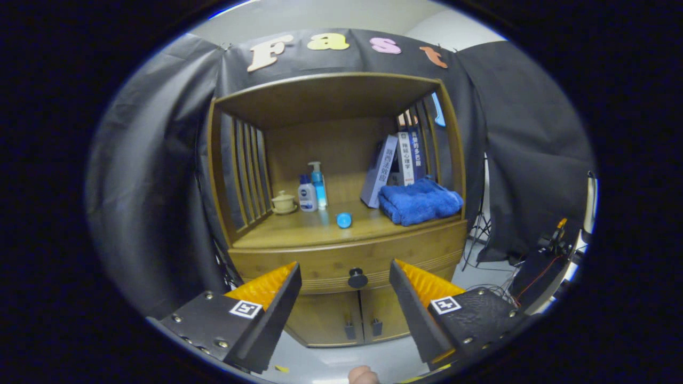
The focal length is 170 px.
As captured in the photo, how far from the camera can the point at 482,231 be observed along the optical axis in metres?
1.090

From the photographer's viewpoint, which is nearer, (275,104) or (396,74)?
(396,74)

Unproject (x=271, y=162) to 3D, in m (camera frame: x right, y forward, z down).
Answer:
(-0.293, 0.630, -0.166)

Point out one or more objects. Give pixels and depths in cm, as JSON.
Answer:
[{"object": "countertop", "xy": [299, 229], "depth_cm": 40.5}, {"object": "bamboo cabinet", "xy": [341, 250], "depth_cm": 32.0}, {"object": "round knob", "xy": [357, 278], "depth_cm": 29.9}]

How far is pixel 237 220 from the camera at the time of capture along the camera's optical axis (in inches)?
27.30

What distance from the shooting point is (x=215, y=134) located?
0.919 ft

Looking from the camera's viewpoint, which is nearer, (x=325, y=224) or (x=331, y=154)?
(x=325, y=224)

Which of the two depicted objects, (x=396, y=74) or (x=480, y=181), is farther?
(x=480, y=181)

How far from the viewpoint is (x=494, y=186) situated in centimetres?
85.4

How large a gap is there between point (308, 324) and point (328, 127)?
2.577 ft

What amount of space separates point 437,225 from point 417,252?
0.079m

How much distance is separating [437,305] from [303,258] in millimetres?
291

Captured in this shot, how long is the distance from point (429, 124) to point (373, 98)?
184mm

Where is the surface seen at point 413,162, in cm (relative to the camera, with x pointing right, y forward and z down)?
(20.9, 49.8, -13.0)

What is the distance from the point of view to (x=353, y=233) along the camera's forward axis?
0.351m

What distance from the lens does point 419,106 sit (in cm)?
43.8

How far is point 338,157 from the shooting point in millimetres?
653

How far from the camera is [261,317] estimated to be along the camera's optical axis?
6.1 centimetres
